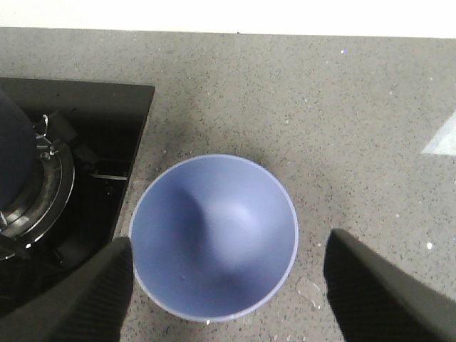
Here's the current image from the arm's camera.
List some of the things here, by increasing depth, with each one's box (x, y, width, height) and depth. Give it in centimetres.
1. black pot: [0, 90, 36, 120]; 33.3 cm
2. blue bowl: [130, 155, 169, 166]; 36.6 cm
3. black gas stove: [0, 78, 154, 238]; 44.3 cm

